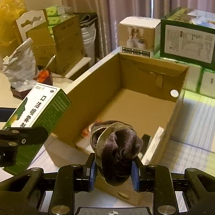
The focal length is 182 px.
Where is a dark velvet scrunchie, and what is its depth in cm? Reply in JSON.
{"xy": [117, 145], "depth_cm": 12.0}
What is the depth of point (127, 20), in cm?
58.8
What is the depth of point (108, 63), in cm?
48.3
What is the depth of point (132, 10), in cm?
145.9
